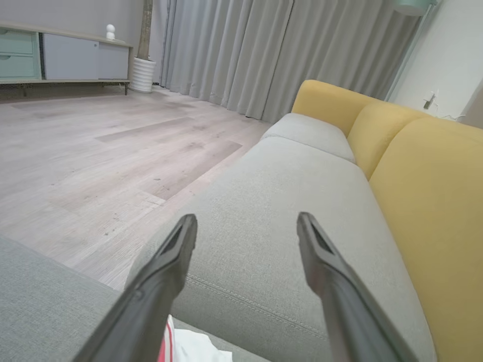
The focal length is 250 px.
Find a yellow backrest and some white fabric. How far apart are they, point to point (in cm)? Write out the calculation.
Yellow backrest: at (466, 184), depth ≈ 56.0 cm
White fabric: at (247, 47), depth ≈ 305.6 cm
Offset in the image plane ≈ 193.8 cm
Depth offset = 305.6 - 56.0 = 249.6 cm
Distance = √(offset in the image plane² + depth offset²) = √(193.8² + 249.6²) = 316.0 cm
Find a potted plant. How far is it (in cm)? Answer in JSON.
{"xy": [144, 64], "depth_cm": 271.2}
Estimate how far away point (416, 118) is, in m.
1.16
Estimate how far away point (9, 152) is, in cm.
116.1
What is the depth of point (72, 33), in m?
1.81
